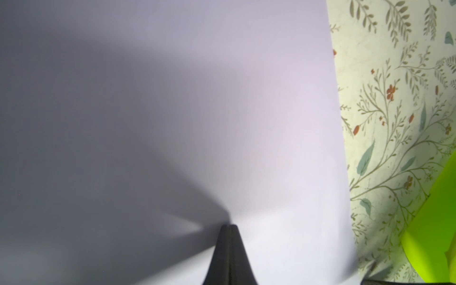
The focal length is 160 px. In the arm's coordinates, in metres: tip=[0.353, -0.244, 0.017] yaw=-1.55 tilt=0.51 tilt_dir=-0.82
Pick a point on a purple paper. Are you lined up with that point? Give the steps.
Purple paper: at (221, 98)
Where the gripper would land: (226, 230)
Error right in the picture ≈ -0.004 m
Error up in the picture ≈ 0.072 m
Picture right, in the arm's axes = (cos(yaw), sin(yaw)) = (cos(-1.55), sin(-1.55)) = (0.021, -1.000)
Picture up, in the arm's axes = (-sin(yaw), cos(yaw)) = (1.000, 0.021)
Move = error right × picture right + error up × picture up = -0.004 × (0.021, -1.000) + 0.072 × (1.000, 0.021) = (0.072, 0.006) m
Target = tip + move = (0.353, -0.244) + (0.072, 0.006) = (0.425, -0.238) m
Length of the move = √(0.072² + 0.006²) = 0.072 m
Lined up (within 0.02 m)? 0.072 ≥ 0.02, so no
